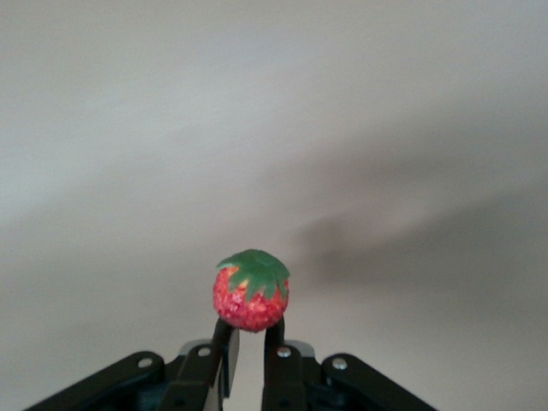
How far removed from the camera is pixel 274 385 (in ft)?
0.310

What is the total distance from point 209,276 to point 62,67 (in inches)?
6.98

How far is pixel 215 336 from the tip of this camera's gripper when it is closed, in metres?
0.035

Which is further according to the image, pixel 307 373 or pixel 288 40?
pixel 288 40

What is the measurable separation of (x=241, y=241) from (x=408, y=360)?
14.7cm

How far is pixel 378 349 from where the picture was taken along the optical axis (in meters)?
0.237

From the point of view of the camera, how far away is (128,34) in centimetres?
21.4

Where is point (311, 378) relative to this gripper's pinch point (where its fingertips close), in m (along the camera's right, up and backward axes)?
(0.023, 0.002, 0.054)

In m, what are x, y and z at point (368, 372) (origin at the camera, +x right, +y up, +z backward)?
(0.030, -0.053, -0.106)

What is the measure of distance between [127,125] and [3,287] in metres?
0.179

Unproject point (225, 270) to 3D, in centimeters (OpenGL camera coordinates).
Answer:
(-1.9, -2.4, -12.8)

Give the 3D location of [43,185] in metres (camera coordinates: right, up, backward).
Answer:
(-0.175, 0.016, -0.247)

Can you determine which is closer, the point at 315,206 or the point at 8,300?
the point at 315,206

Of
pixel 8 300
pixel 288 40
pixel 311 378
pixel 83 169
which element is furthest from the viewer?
pixel 8 300

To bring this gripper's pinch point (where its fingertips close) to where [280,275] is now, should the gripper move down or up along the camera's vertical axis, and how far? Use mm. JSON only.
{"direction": "up", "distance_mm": 33}

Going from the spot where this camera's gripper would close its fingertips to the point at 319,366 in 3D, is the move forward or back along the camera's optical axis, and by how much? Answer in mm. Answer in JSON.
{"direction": "back", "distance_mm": 49}

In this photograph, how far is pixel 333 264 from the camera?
22.8 cm

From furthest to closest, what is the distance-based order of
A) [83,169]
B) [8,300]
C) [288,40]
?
[8,300] > [83,169] > [288,40]

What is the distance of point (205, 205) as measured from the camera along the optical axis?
0.232 m

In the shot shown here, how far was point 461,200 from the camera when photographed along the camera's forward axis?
0.681 ft

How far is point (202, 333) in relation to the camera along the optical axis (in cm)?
25.4

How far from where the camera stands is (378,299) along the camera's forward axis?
0.229 metres

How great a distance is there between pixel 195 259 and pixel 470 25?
22.7 centimetres

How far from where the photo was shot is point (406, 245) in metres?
0.218

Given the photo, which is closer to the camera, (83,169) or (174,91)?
(174,91)

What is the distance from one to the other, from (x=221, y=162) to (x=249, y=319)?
12.6cm

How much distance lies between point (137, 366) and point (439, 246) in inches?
7.42
